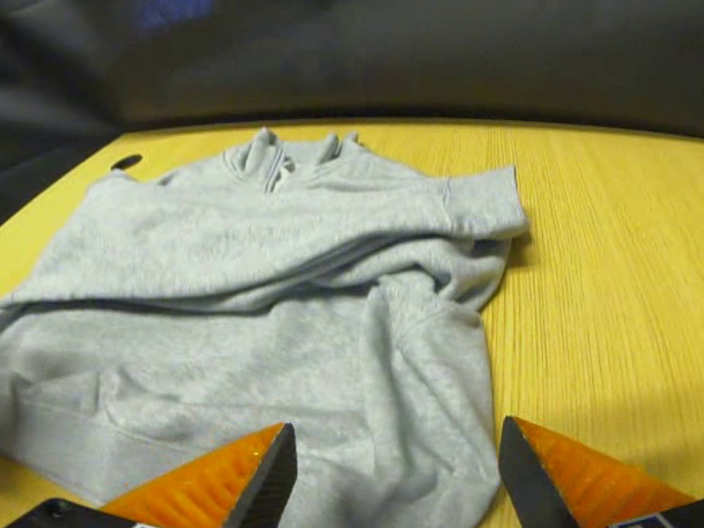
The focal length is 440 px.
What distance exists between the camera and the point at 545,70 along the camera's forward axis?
0.461m

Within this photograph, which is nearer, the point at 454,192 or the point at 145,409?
the point at 145,409

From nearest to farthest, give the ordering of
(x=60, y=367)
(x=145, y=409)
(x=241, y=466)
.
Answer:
(x=241, y=466) < (x=145, y=409) < (x=60, y=367)

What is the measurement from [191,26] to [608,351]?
2.131ft

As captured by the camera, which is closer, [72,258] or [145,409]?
[145,409]

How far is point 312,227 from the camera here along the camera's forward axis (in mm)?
297

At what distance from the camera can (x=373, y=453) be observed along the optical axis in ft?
0.656

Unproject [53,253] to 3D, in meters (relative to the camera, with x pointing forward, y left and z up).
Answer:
(0.326, 0.271, 0.008)

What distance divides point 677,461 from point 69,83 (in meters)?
0.918

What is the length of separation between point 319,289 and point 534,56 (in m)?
0.423

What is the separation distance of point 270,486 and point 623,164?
50.6cm

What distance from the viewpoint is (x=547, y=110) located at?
504 mm

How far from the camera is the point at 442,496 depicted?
179 mm

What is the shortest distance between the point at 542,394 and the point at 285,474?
169 millimetres

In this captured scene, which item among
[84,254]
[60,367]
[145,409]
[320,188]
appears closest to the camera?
[145,409]

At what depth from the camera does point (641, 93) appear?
440 millimetres

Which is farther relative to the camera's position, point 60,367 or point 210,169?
point 210,169

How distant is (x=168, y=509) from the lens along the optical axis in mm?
86

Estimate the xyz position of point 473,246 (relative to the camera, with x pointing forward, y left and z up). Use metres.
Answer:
(0.297, -0.085, 0.014)

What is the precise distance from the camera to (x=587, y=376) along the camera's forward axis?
0.232 m

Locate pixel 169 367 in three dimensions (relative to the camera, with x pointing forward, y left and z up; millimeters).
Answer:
(259, 119, -77)

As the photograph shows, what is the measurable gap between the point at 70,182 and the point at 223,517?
694 mm

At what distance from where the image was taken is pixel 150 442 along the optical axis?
0.690ft
